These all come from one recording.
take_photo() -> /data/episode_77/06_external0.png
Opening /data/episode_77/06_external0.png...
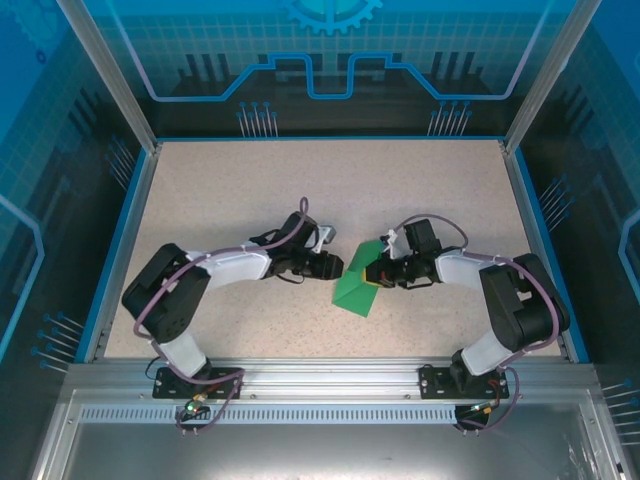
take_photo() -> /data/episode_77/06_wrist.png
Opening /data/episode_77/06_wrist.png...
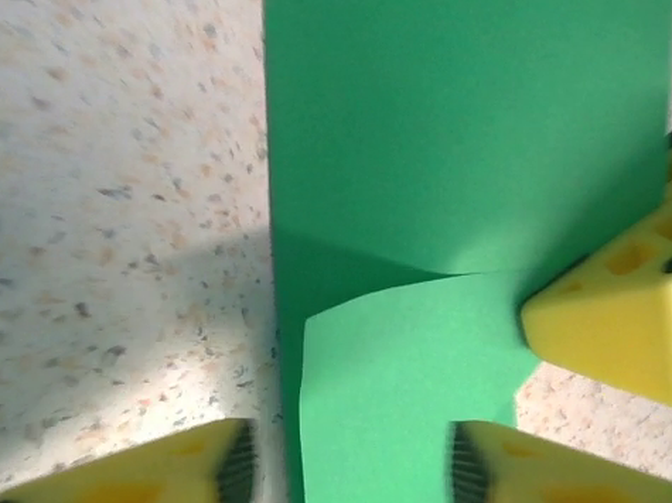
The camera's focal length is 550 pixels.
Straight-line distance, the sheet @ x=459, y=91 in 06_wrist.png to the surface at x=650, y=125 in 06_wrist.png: 0.048 metres.
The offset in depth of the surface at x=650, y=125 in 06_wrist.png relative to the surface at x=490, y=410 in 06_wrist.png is -0.023 metres.
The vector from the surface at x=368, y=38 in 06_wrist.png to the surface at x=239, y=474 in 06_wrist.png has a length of 0.107 metres.
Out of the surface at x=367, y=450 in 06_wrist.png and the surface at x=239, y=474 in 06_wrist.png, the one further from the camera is the surface at x=367, y=450 in 06_wrist.png.
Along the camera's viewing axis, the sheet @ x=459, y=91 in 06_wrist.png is 0.137 metres out.
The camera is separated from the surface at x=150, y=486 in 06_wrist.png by 0.069 metres.
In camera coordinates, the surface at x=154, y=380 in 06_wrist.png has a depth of 0.126 metres.
